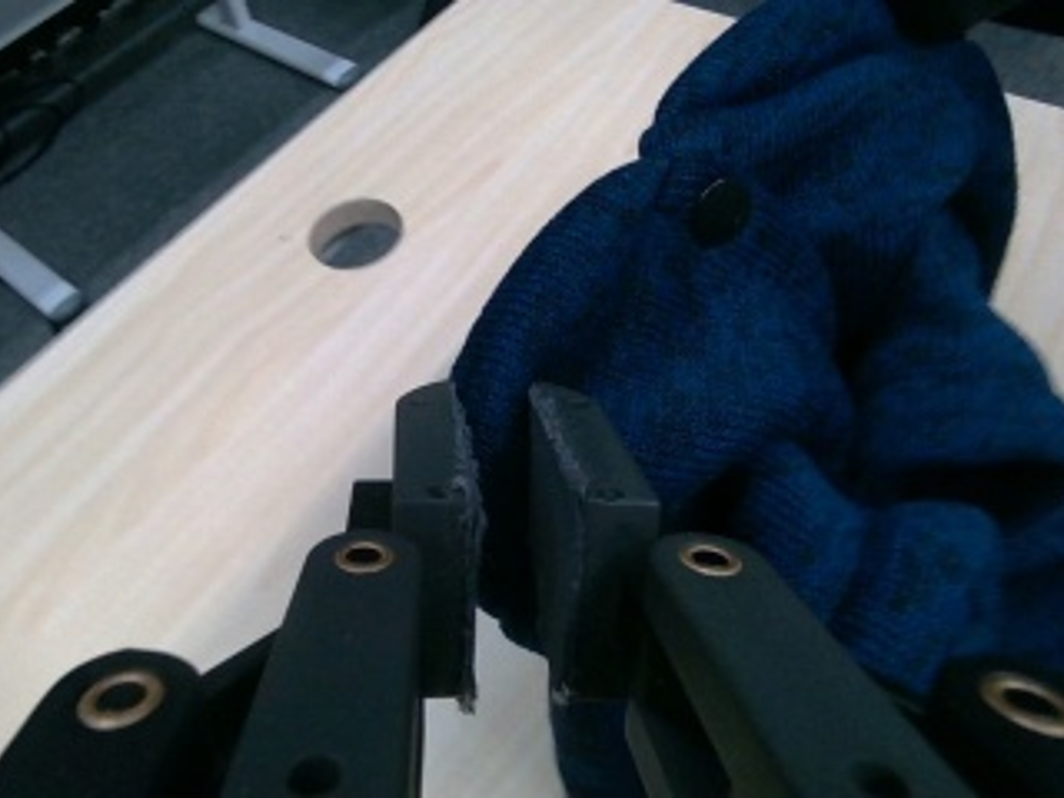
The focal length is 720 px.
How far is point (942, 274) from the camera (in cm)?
12.9
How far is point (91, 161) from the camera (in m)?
1.574
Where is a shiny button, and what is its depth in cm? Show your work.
Pixel: (719, 214)
Edge pixels: (694, 239), (746, 187)
Size in pixels = sqrt((746 - 694)^2 + (239 - 187)^2) = 74 px
Actual size: about 1.2 cm
Distance = focal length * actual size / size in pixels = 720 * 1.2 / 74 = 11.7 cm
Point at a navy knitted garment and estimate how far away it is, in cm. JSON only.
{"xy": [749, 290], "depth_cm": 11.2}
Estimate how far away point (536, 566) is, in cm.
9.4
